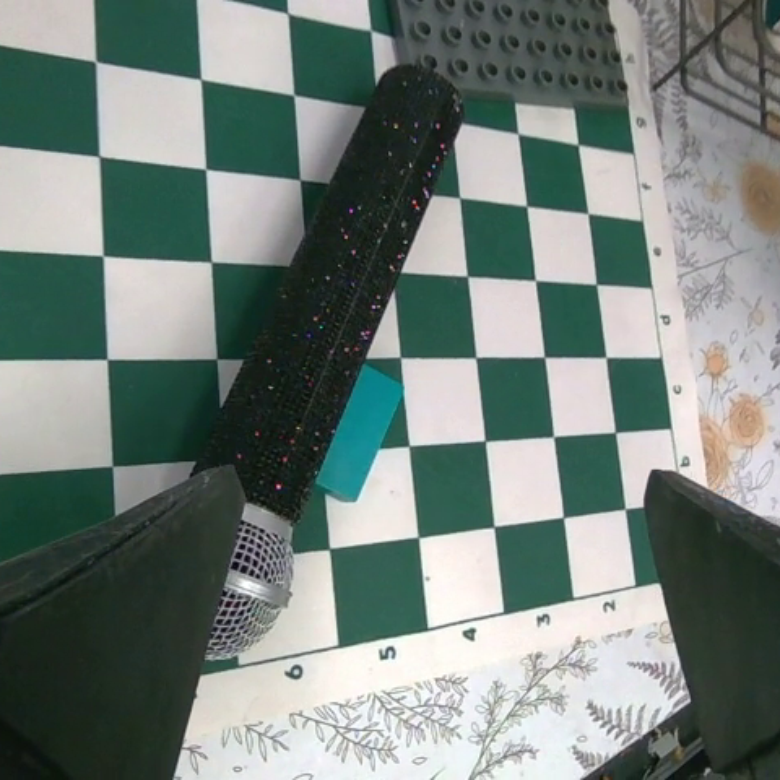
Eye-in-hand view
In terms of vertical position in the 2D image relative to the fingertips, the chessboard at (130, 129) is further up.
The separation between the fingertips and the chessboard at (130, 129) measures 20 cm.
